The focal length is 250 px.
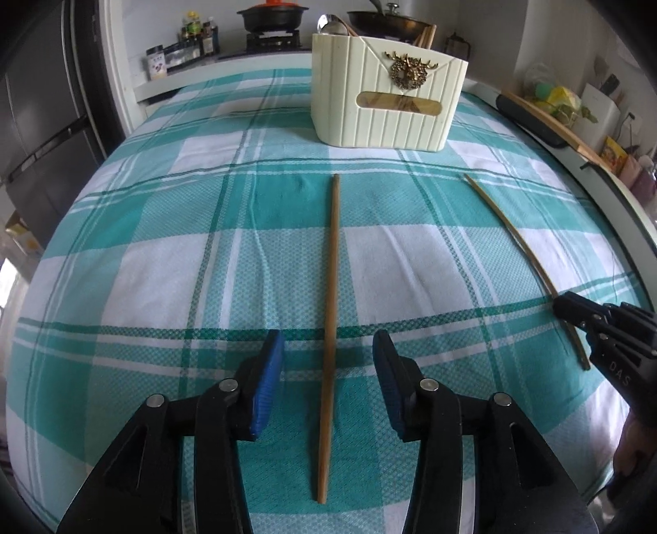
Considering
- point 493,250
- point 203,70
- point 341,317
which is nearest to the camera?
point 341,317

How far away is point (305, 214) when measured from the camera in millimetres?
187

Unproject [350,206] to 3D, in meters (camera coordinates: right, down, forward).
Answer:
(0.019, -0.052, 0.195)

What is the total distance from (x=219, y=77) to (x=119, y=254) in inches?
23.92

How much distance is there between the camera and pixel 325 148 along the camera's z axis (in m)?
0.25

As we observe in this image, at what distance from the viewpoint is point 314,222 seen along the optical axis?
0.18 m

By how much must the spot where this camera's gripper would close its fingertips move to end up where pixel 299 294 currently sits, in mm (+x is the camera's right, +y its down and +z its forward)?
(-16, -22, 17)

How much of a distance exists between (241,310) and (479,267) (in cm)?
16.8

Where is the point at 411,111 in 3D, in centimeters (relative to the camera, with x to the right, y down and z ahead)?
(9.0, -17.0, 22.0)

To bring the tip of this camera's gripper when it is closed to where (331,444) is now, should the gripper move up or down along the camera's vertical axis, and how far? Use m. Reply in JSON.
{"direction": "down", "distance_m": 0.047}

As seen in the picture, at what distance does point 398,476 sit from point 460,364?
70mm

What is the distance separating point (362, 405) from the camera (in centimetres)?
11.2

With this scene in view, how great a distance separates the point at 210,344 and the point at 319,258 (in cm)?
8.6

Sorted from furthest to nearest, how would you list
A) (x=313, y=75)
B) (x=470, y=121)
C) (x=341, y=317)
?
(x=470, y=121) → (x=313, y=75) → (x=341, y=317)

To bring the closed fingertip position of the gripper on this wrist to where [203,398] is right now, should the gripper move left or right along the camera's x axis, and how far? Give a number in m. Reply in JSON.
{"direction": "left", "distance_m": 0.039}

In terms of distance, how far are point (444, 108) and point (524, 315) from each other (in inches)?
8.85

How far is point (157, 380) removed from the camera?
109mm

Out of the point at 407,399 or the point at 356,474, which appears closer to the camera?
the point at 407,399

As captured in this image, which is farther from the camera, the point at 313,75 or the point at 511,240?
the point at 313,75

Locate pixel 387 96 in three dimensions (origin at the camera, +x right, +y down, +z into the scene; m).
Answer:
(0.060, -0.175, 0.205)

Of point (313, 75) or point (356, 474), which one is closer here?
point (356, 474)

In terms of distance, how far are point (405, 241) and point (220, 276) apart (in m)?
0.13

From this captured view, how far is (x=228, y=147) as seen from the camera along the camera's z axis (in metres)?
0.25

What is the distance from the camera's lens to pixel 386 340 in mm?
103

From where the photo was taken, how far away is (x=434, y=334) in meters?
0.13

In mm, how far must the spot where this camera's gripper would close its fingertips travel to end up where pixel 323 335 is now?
3

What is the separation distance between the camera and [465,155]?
0.27 meters
